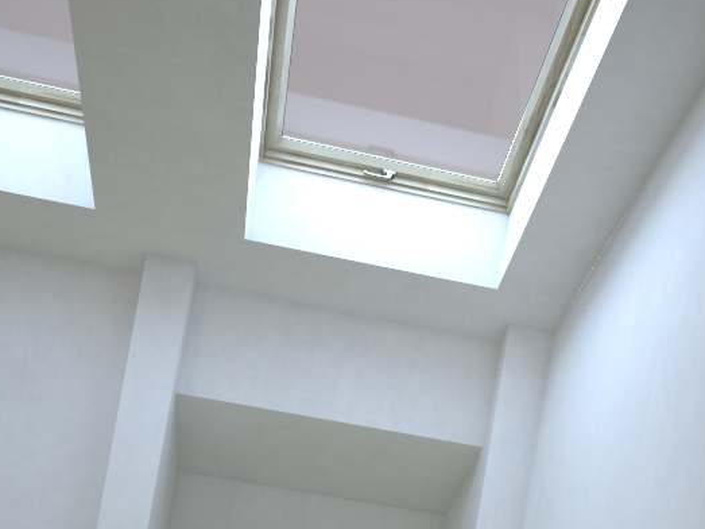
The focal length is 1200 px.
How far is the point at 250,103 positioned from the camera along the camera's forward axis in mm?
4273

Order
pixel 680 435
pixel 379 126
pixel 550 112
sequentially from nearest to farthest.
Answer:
pixel 680 435, pixel 550 112, pixel 379 126

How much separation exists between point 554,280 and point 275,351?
4.17 feet

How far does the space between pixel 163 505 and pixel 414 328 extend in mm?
1422

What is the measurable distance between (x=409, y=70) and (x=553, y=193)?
2.31 feet

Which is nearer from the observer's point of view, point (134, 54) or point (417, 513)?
point (134, 54)

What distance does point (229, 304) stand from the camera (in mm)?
5326

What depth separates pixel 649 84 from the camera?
3876 millimetres

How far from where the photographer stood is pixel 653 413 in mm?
3622

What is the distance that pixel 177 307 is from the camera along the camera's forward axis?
514cm

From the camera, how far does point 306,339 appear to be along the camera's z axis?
532 cm

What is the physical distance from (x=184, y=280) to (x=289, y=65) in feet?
3.46

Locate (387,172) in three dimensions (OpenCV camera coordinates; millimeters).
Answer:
(148, -372, 5039)

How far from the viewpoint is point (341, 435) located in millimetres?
5380

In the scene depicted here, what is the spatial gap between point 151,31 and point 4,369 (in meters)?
1.85

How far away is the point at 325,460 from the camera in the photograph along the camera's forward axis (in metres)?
5.65

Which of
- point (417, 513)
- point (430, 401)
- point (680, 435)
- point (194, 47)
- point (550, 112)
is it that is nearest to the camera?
point (680, 435)

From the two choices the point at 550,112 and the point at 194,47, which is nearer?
the point at 194,47

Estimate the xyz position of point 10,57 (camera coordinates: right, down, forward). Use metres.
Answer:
(-1.28, -0.76, 4.89)

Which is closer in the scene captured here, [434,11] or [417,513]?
[434,11]

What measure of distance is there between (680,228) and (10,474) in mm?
3000

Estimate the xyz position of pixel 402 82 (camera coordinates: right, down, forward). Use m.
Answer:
(0.19, -0.67, 4.65)

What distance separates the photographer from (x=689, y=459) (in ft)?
10.6
